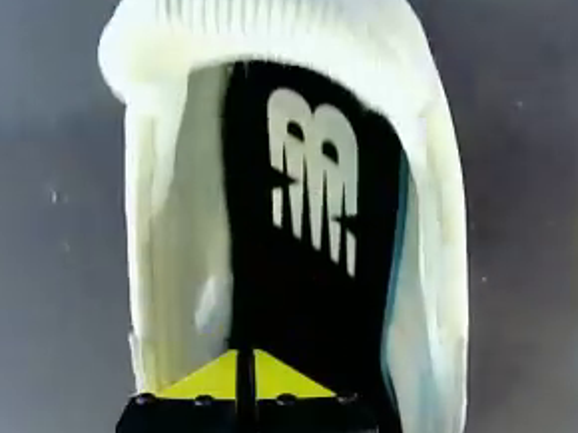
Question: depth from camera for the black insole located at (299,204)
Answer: approximately 0.134 m

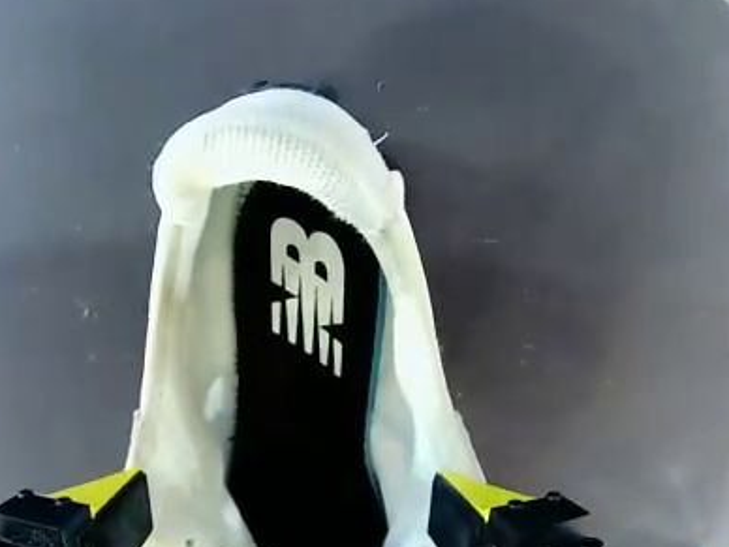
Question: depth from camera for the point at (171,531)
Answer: approximately 0.091 m

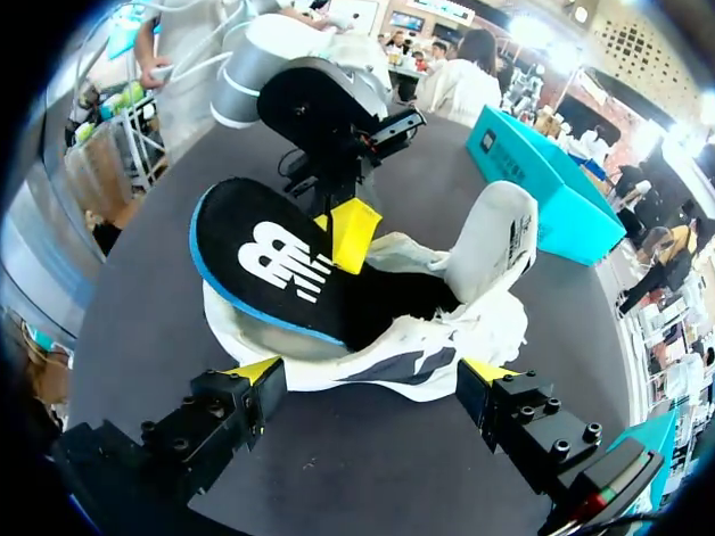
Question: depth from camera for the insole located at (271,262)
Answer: approximately 0.103 m

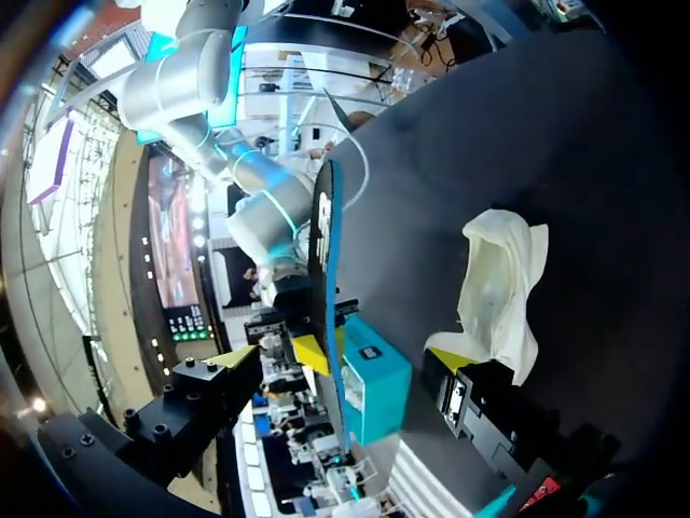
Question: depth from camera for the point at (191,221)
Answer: approximately 5.068 m

